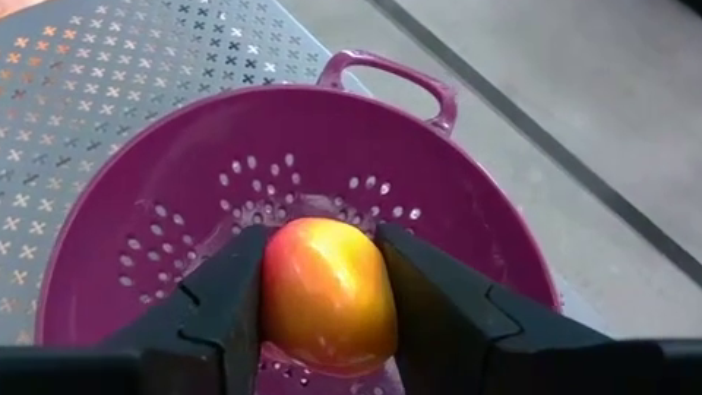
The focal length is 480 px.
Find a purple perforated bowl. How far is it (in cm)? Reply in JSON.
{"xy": [274, 154], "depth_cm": 18.6}
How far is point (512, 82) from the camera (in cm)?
166.5
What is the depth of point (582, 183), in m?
1.488
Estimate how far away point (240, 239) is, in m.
0.096
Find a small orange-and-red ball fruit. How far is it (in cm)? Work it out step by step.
Location: (328, 303)
Endpoints: (329, 220), (329, 373)
Apparent size = 373 − 220 = 153 px
Actual size ≈ 2.9 cm
Distance = focal length × actual size / apparent size = 480 × 2.9 / 153 = 9.1 cm
